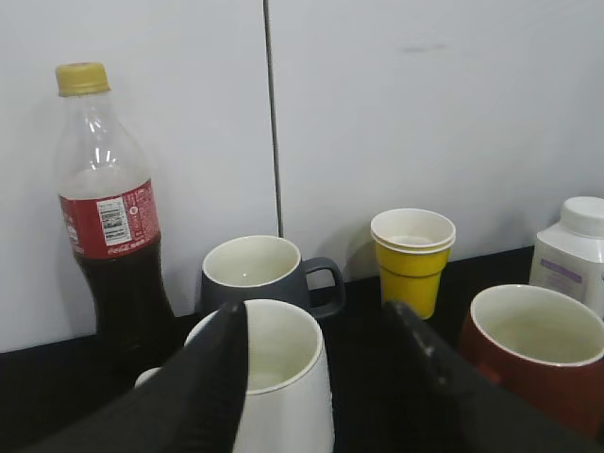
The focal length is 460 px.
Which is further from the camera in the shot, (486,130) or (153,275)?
(486,130)

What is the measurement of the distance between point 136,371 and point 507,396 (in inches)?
13.34

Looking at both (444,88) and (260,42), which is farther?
(444,88)

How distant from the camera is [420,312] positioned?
0.404 metres

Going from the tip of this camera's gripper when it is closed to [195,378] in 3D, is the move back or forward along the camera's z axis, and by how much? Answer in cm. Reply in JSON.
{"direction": "back", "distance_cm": 3.9}

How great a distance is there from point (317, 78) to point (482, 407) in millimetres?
349

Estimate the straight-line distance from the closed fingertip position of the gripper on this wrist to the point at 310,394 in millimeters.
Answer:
138

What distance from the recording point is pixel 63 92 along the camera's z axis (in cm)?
29.5

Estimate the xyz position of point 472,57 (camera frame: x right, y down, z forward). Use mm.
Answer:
(154, -139, 424)

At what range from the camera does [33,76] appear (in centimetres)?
32.8

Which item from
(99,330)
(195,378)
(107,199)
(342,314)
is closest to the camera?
(195,378)

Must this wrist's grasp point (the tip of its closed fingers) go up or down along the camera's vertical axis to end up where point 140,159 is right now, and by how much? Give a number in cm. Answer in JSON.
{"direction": "up", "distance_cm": 7.3}

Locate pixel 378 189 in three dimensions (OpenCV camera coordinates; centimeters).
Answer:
(7.4, -2.1, 44.8)

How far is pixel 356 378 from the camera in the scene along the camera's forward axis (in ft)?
1.138

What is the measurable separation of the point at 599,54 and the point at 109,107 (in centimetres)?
45.6

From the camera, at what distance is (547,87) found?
459 mm

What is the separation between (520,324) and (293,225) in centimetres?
20.7

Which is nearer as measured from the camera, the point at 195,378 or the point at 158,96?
the point at 195,378

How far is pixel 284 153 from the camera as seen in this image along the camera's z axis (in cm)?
40.9

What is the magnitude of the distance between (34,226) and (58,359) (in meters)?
0.110

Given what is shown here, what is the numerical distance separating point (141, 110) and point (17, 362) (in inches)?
8.97

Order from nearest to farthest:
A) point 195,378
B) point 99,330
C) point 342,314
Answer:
point 195,378 → point 99,330 → point 342,314

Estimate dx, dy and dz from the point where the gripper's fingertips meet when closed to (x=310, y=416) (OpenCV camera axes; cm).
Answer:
(0.2, 7.4, 12.8)

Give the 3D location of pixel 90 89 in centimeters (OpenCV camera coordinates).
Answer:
(-13.5, -7.7, 29.8)

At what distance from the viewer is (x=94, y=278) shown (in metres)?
0.326

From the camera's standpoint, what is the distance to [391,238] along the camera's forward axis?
419mm

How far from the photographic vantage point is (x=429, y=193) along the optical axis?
467mm
